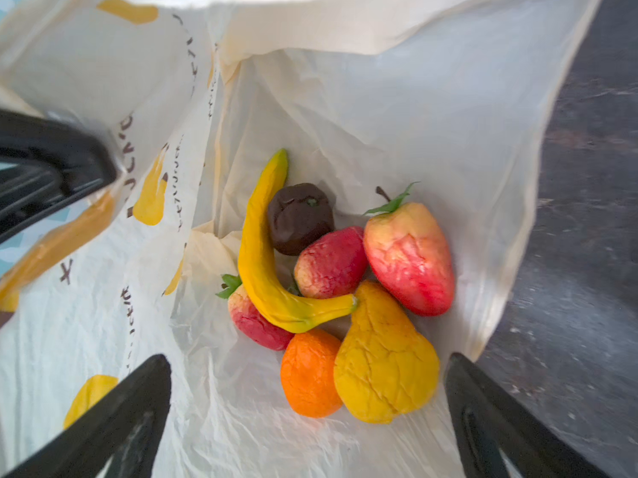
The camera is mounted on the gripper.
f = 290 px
Q1. Looking at the dark brown fruit at (299, 216), how wide is it?
A. 10 cm
B. 26 cm
C. 16 cm
D. 6 cm
A1. D

Q2. Give an estimate of the distance between the dark brown fruit at (299, 216) and the banana at (259, 268).
A. 3 cm
B. 8 cm
C. 5 cm
D. 2 cm
A2. C

Q3. Given the yellow pear-shaped fruit at (386, 361) and the tangerine, return the one farther from the camera.
A. the tangerine
B. the yellow pear-shaped fruit
A3. A

